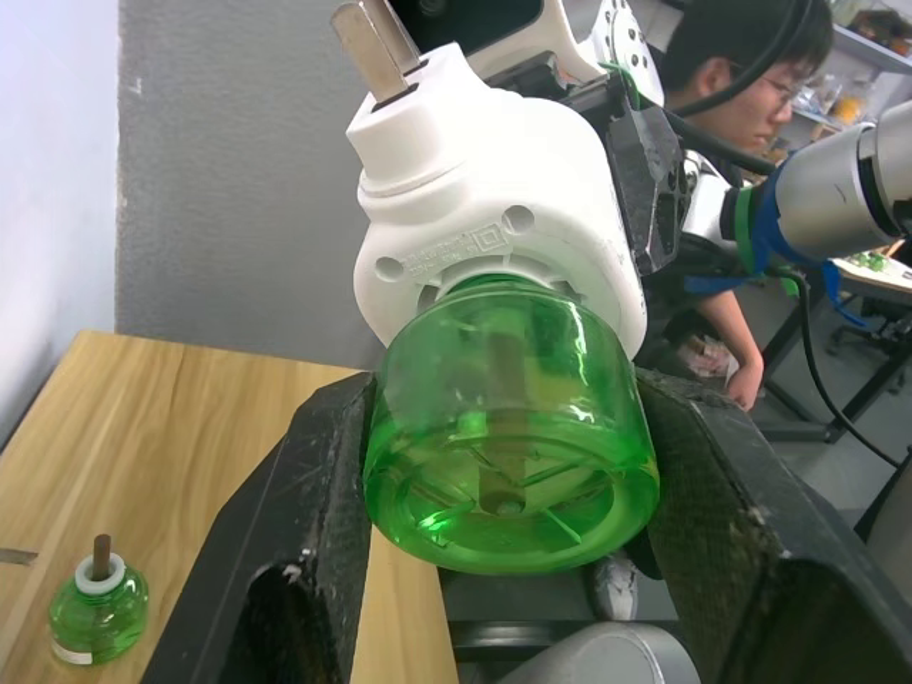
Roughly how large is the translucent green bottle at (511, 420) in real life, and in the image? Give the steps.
Physical span ~ 4.8 cm
Endpoints: (511, 277), (511, 572)
Span in pixels = 572 - 277 = 295 px
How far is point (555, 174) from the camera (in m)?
0.099
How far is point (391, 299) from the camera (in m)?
0.112
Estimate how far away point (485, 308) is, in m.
0.089
